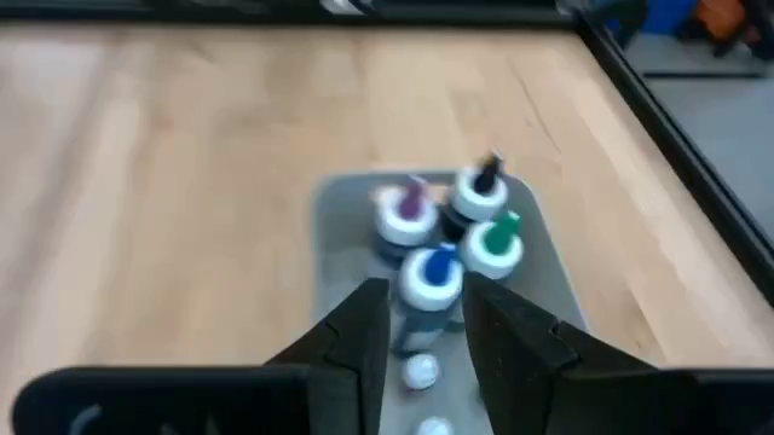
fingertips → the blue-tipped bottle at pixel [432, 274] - 72 millimeters.
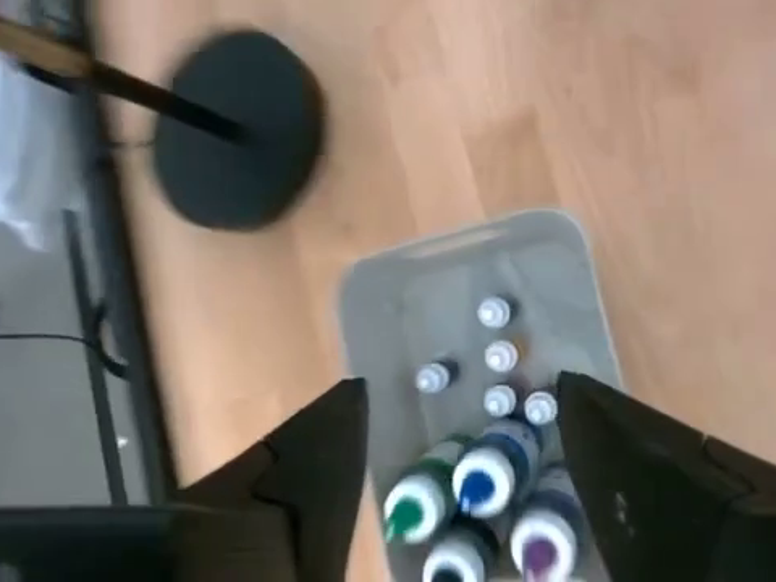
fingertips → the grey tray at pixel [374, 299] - 203 millimeters.
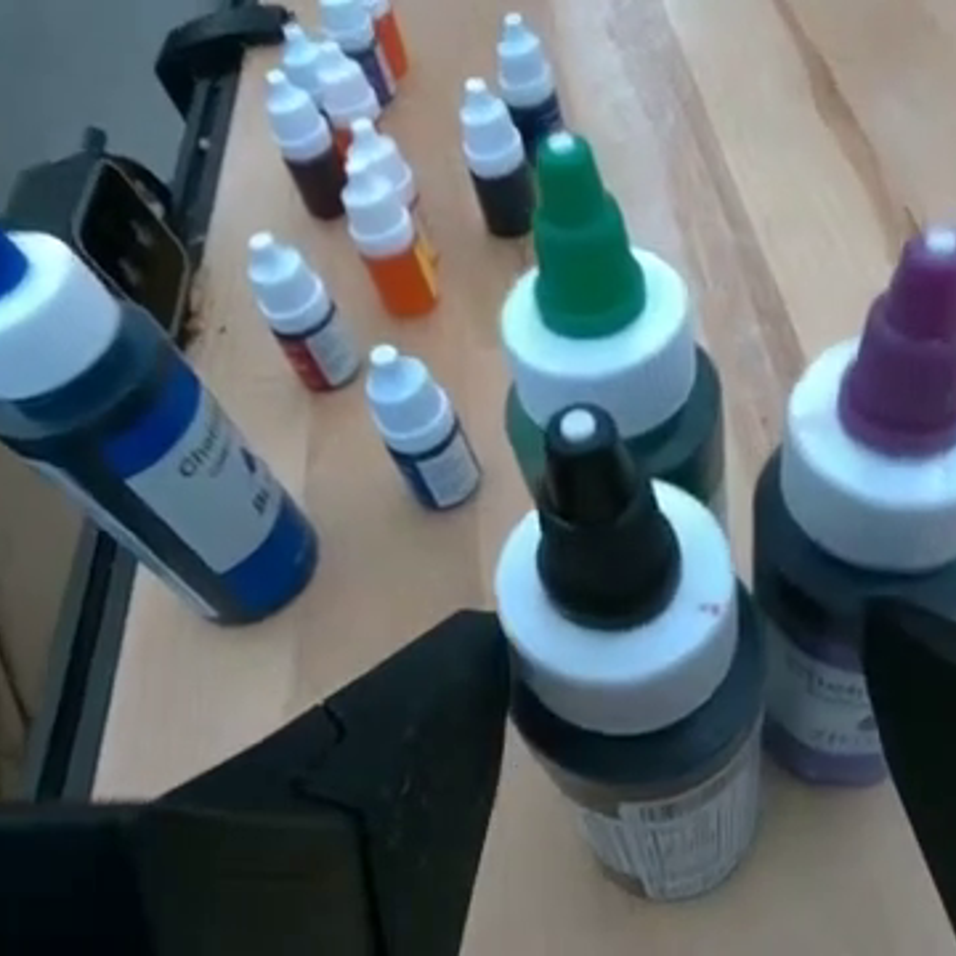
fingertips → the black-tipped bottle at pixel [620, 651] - 18 millimeters.
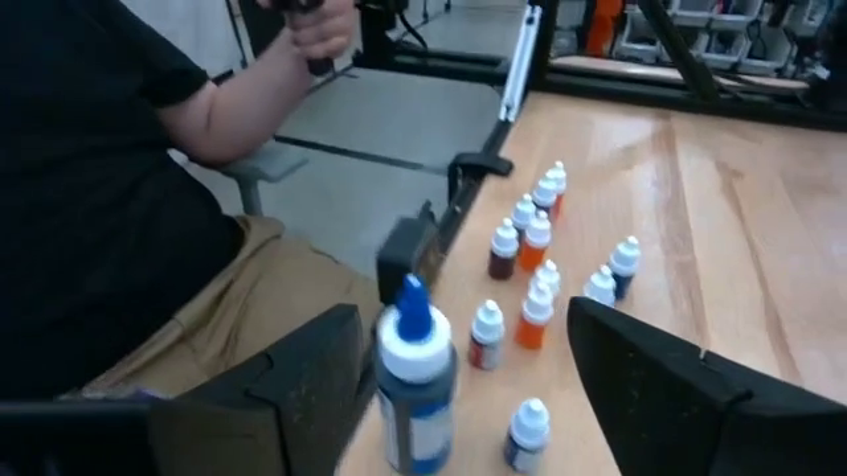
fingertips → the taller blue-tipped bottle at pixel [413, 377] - 61 millimeters.
